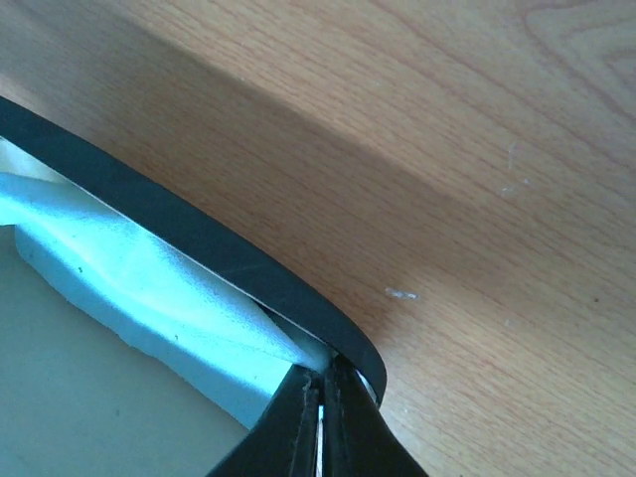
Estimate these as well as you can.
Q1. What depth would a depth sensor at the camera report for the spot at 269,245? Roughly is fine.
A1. Approximately 0.13m

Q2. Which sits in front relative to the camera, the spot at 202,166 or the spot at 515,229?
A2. The spot at 515,229

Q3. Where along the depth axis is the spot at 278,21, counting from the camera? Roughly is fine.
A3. Approximately 0.12m

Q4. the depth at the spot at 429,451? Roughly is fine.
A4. Approximately 0.13m

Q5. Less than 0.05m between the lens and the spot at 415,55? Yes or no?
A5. No

